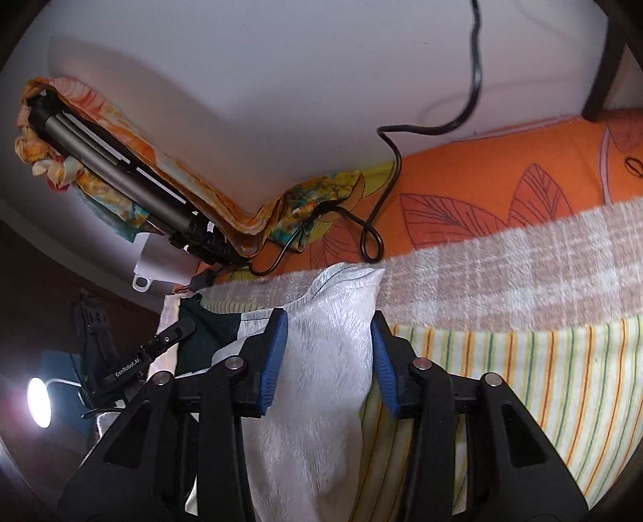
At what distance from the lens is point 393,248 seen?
134mm

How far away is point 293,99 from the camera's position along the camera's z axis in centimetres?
14.1

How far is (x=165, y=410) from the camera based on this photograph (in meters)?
0.051

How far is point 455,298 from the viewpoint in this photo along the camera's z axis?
0.316 ft

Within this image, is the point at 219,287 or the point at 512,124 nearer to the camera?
the point at 512,124

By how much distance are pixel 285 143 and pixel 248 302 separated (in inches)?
5.28

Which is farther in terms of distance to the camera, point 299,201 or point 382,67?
point 299,201

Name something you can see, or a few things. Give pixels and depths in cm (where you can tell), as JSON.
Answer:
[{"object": "white garment", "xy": [330, 353], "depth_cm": 11.4}, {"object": "striped towel", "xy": [543, 382]}, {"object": "wall", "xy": [281, 80], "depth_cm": 12.9}]

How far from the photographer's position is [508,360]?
0.069 meters

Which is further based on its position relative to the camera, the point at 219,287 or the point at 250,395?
the point at 219,287

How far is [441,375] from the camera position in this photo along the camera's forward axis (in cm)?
6.9

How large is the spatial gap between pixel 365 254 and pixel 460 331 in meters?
0.073

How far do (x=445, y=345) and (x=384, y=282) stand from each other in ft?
0.159

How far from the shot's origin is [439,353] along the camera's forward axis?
0.091 metres

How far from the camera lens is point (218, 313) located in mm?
230

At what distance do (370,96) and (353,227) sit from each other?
8.7cm

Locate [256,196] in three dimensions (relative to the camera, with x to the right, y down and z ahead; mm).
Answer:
(-66, -57, 237)

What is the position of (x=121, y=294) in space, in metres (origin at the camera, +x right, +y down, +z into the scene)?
(-1.270, 0.262, 1.173)
